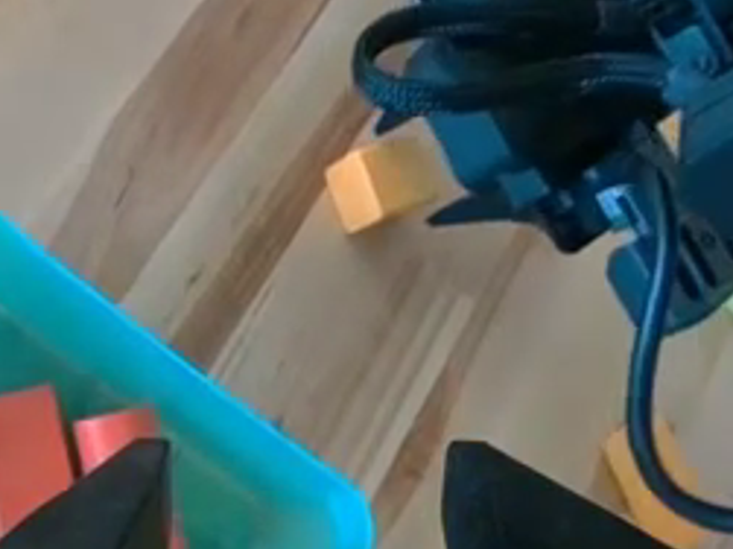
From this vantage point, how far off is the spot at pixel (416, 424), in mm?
412 mm from the camera.
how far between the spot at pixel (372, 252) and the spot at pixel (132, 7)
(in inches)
About 5.7 in, straight-line.
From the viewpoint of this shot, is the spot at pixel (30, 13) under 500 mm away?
yes
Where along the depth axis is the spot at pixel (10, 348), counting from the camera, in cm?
33.2 cm, roughly.
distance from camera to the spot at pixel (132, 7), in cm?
I'd say 38.3 cm.
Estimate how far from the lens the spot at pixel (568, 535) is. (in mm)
Estimated at 83 mm.
